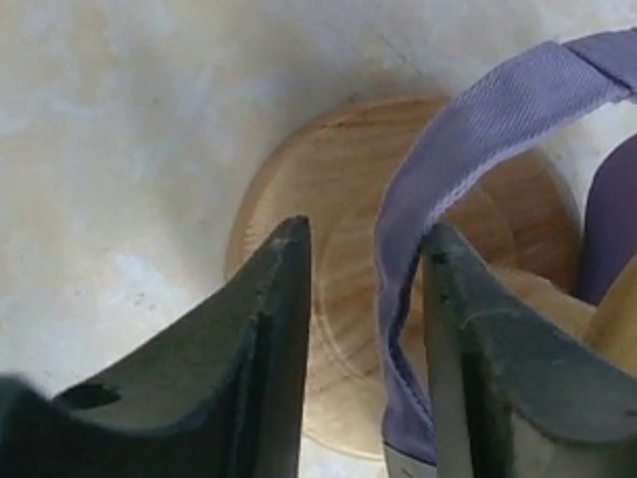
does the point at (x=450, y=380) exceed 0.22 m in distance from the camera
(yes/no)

no

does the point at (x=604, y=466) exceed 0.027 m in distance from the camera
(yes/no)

yes

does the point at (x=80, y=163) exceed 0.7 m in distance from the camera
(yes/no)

no

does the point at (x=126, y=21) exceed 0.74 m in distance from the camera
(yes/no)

no

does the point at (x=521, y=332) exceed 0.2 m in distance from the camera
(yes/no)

no

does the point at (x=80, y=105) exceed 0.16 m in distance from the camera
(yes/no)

yes

